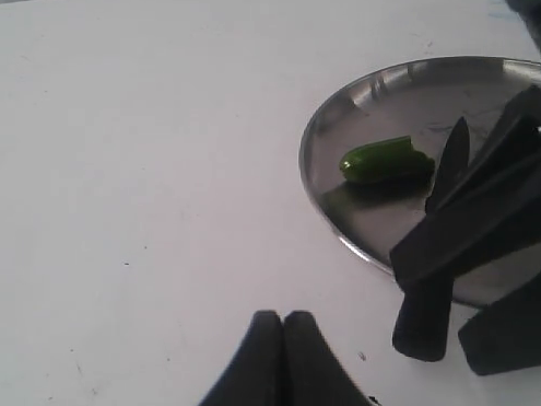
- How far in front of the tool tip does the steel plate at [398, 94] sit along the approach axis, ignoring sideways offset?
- Approximately 33.6 centimeters.
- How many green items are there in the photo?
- Just one.
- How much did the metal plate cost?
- The photo doesn't show what the plate cost, so I can't tell.
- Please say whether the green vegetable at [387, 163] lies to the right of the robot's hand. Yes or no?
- Yes.
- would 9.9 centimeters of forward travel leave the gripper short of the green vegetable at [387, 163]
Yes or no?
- Yes.
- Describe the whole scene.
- A round metal plate sits on a white surface, with a green item that looks like a piece of vegetable lying on it. Black gripper fingers reach in from the right and the bottom of the view. Much of the surface on the left is empty apart from small dark marks.
